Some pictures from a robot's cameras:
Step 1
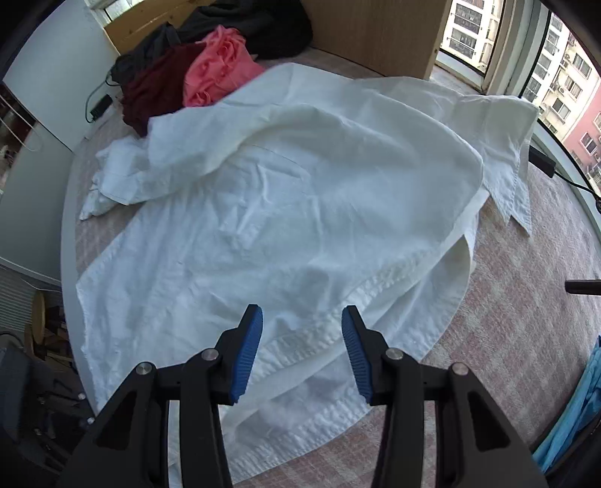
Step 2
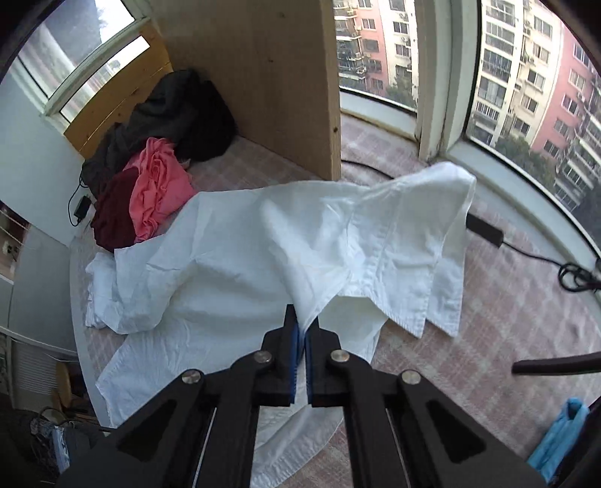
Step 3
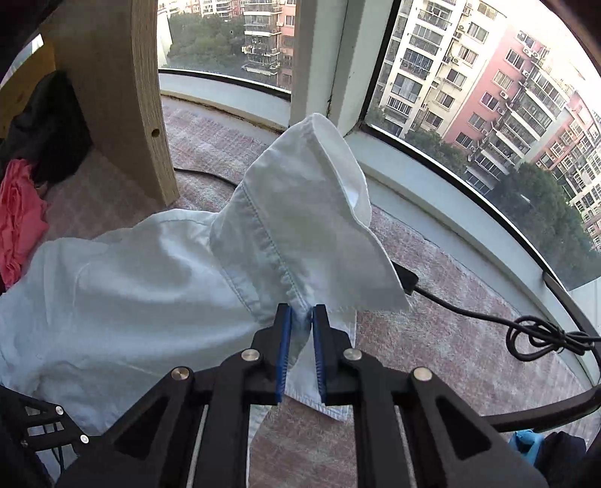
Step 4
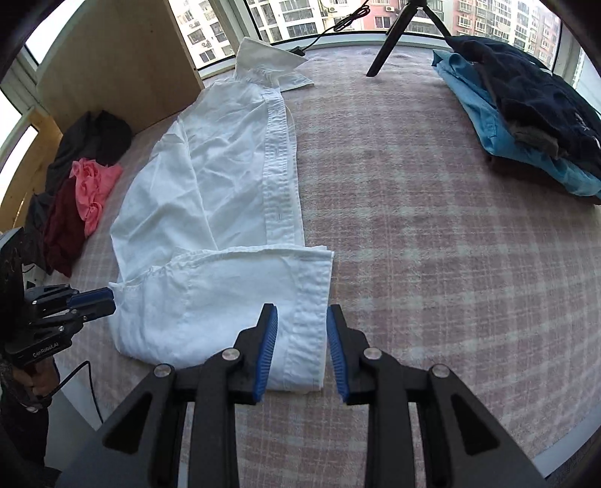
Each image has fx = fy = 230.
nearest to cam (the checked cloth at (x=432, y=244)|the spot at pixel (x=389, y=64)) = checked cloth at (x=432, y=244)
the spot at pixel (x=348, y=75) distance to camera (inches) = 11.0
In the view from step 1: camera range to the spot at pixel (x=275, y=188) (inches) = 6.9
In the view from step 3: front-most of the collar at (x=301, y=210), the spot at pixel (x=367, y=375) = spot at pixel (x=367, y=375)
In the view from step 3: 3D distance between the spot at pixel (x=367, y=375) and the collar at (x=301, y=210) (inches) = 3.2
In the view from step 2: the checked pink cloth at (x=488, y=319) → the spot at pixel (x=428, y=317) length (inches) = 2.8
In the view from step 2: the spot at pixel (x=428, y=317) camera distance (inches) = 7.4
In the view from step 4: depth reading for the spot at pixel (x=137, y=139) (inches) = 15.2
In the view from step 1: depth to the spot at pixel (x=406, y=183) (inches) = 6.6
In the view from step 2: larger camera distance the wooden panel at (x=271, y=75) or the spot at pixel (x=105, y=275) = spot at pixel (x=105, y=275)
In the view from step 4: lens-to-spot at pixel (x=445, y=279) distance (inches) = 6.1
